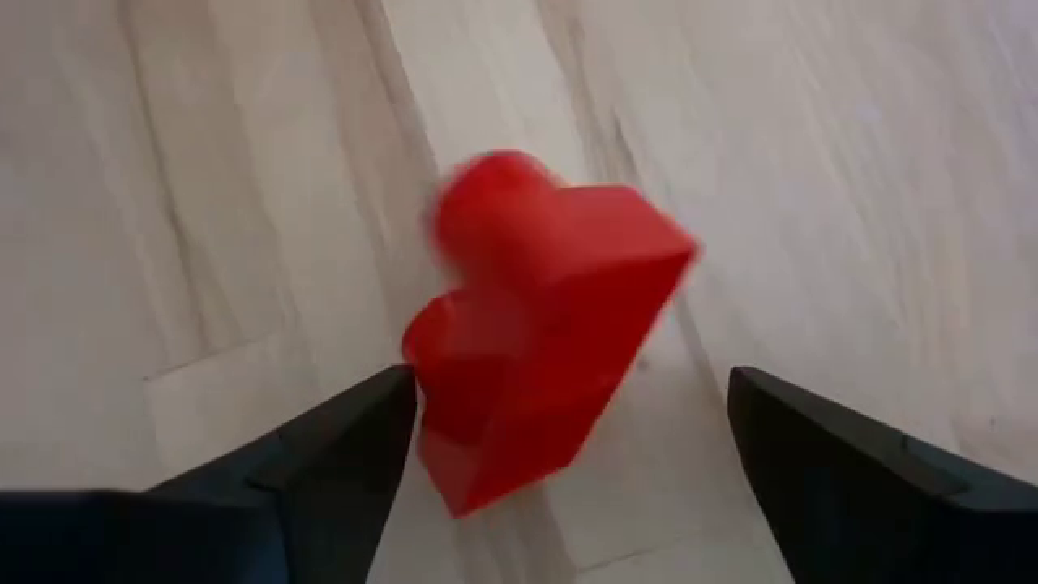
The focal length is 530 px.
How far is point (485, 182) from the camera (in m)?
0.097
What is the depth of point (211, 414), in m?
0.138
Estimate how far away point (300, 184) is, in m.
0.140
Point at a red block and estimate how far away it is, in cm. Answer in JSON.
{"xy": [571, 258], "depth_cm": 8.0}
